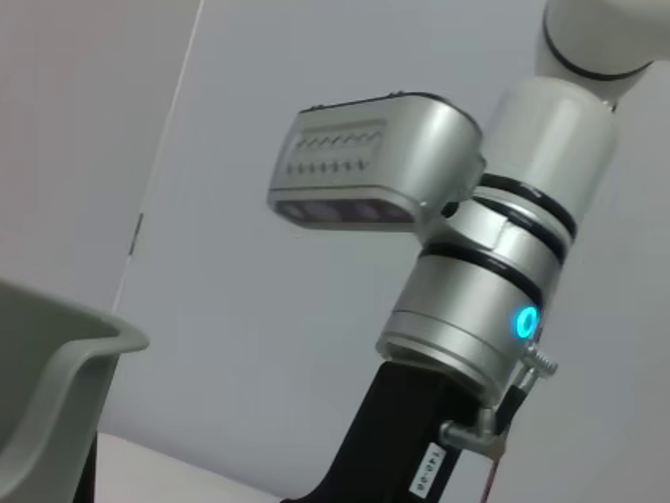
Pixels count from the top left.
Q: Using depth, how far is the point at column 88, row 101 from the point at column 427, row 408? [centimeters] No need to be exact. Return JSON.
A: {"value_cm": 57}
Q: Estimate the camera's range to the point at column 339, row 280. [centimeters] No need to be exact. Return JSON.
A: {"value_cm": 86}
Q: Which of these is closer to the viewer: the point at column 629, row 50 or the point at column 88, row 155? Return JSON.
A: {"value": "point at column 629, row 50"}
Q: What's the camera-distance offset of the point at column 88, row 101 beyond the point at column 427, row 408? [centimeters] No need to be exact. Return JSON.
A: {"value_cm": 47}
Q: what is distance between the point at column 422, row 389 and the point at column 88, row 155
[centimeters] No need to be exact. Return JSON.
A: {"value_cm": 56}
